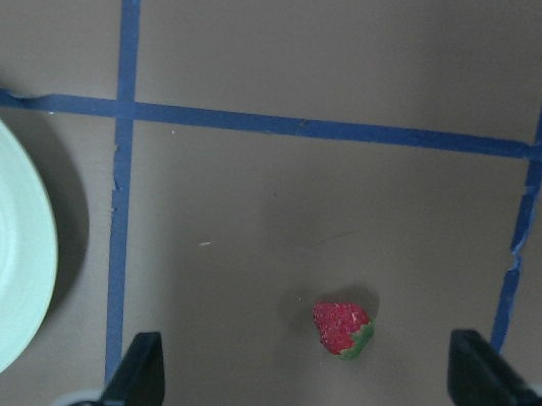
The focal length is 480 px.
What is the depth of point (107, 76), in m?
0.260
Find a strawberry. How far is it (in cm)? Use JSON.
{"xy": [344, 326], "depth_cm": 26.8}
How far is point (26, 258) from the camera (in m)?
0.270
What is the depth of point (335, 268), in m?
0.288
